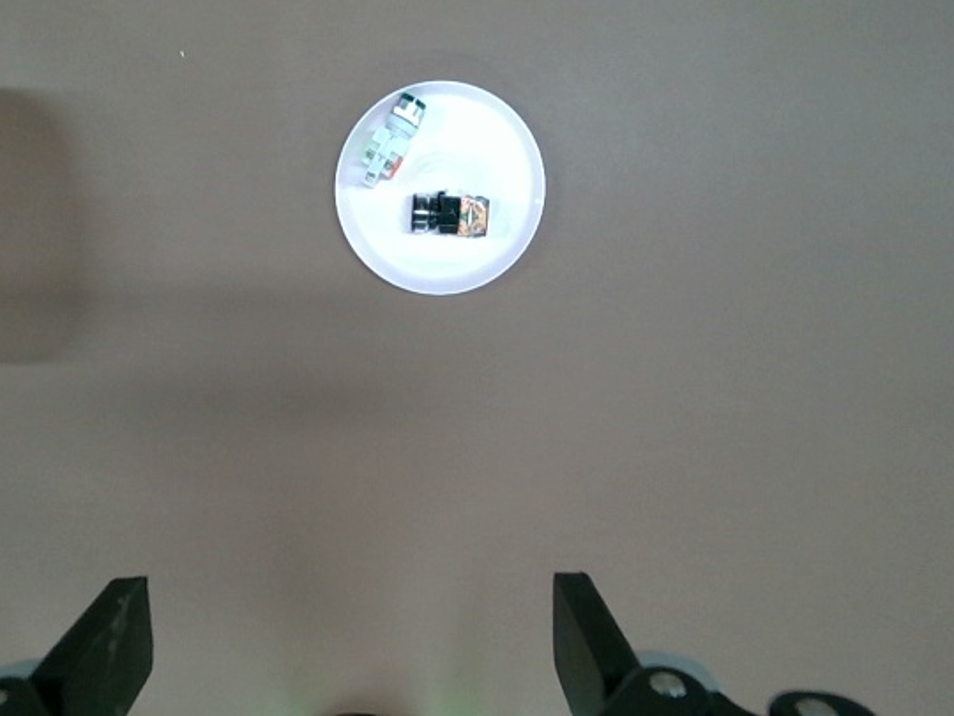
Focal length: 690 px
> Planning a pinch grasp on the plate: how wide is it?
18.4cm
